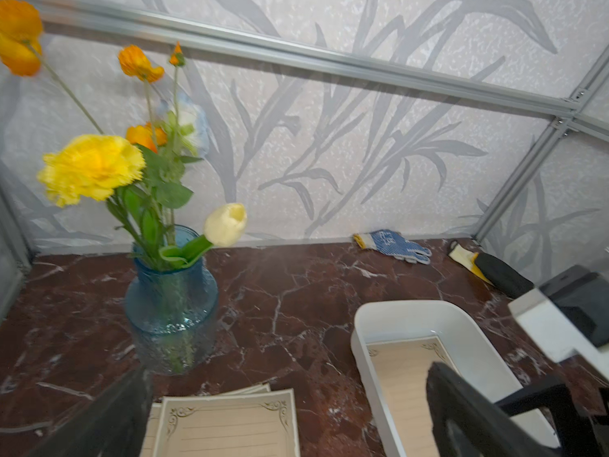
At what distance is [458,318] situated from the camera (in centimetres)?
55.2

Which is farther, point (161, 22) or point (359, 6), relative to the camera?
point (359, 6)

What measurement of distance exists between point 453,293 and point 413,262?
0.361 ft

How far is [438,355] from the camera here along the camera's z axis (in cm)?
54.4

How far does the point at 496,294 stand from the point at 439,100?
475 millimetres

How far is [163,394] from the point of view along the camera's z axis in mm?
384

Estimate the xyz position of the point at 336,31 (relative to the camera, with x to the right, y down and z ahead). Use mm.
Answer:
(54, -313, 460)

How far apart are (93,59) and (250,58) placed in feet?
0.749

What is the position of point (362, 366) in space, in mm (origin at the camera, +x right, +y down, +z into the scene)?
(91, 205, 448)

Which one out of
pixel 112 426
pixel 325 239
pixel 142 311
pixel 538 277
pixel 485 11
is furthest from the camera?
pixel 538 277

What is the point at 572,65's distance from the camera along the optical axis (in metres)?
0.659

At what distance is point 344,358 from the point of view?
496 mm

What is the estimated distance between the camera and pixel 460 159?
74.3cm

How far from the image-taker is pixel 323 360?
484 millimetres

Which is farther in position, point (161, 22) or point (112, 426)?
point (161, 22)

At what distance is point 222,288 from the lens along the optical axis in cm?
53.6

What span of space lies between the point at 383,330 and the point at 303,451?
0.236m

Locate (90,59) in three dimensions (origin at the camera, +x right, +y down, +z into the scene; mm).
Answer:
(-308, -228, 370)

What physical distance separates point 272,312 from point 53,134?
1.510 feet

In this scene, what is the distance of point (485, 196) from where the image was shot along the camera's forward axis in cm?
87.4

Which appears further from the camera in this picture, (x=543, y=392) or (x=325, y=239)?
(x=325, y=239)

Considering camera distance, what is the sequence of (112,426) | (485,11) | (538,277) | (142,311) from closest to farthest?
1. (112,426)
2. (142,311)
3. (485,11)
4. (538,277)

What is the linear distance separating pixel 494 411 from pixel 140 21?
0.493 metres
